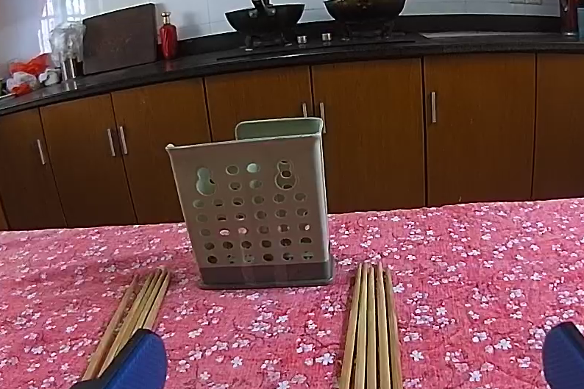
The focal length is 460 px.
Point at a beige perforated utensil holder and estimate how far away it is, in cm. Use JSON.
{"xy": [252, 195], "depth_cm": 37.9}
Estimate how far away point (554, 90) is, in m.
1.515
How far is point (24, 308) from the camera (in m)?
0.372
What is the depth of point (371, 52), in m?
1.464
